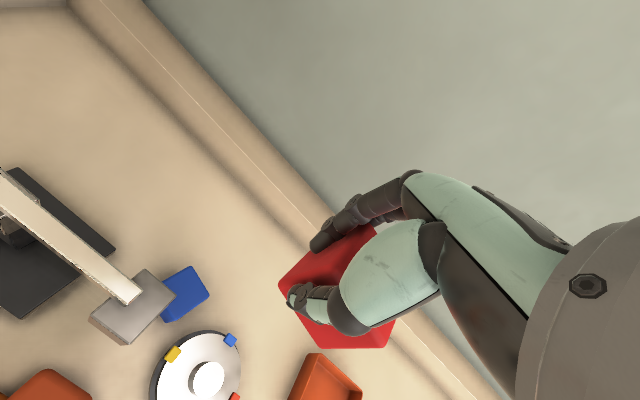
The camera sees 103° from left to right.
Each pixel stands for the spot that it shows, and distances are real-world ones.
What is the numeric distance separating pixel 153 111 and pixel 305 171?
0.934ft

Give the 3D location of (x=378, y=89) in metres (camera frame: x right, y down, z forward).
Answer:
(0.083, -0.156, 0.363)

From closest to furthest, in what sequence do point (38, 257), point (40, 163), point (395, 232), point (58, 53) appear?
1. point (395, 232)
2. point (38, 257)
3. point (40, 163)
4. point (58, 53)

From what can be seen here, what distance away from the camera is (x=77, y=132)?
1.185 feet

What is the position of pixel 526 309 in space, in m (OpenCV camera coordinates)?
(0.038, 0.020, 0.047)

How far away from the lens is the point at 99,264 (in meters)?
0.205

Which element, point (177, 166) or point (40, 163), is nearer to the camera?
point (40, 163)

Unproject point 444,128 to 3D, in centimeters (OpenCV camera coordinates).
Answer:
(17.3, -10.0, 35.7)

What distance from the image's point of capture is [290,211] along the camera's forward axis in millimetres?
488

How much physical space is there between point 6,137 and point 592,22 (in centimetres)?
65.6

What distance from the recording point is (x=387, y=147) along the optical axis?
1.336ft

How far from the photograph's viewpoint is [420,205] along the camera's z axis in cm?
8.9

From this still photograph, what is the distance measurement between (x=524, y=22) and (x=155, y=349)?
56.5 centimetres

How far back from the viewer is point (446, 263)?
6.5cm

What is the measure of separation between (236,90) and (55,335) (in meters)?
0.412

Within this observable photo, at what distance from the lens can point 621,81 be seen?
10.36 inches

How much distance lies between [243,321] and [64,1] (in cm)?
58.9

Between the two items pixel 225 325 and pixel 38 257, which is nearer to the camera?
pixel 38 257

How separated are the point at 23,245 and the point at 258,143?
32.6cm

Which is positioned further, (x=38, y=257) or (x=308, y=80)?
(x=308, y=80)

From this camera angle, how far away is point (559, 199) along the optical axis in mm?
350

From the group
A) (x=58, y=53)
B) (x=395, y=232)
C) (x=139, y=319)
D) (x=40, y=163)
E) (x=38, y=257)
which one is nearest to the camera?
(x=395, y=232)

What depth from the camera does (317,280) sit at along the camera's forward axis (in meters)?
0.128
